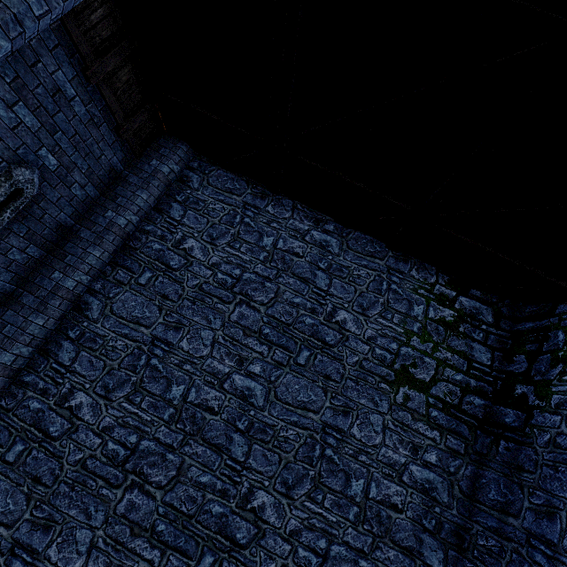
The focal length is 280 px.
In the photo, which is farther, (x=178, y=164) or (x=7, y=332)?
(x=178, y=164)

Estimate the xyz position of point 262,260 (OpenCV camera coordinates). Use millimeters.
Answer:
(-443, -500, 6039)

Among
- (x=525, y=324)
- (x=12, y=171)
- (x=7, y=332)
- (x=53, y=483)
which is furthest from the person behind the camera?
(x=525, y=324)

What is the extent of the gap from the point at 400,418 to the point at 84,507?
5.43 metres

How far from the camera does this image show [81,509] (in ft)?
14.5

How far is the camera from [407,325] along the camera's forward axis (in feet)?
19.2

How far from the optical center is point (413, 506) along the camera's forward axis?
4.80 m

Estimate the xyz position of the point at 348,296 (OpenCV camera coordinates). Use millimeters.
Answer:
(1364, 269, 5938)

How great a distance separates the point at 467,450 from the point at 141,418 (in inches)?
228

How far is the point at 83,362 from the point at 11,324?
1.32 metres

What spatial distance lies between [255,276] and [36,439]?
4.57 metres

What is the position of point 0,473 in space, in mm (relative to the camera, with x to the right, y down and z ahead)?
(-4462, 2995, 4469)

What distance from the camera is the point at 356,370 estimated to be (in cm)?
545

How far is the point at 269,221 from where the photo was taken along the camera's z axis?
6.36m

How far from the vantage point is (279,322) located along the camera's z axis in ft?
18.5

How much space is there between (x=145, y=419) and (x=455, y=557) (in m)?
5.50

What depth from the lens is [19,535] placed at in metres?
4.24

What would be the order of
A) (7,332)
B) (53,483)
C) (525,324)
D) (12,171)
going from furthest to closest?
(525,324), (7,332), (53,483), (12,171)

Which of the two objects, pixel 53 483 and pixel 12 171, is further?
pixel 53 483

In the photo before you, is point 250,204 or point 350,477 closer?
point 350,477

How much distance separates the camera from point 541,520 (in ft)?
12.7

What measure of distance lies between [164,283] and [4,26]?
3870mm

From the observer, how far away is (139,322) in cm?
540
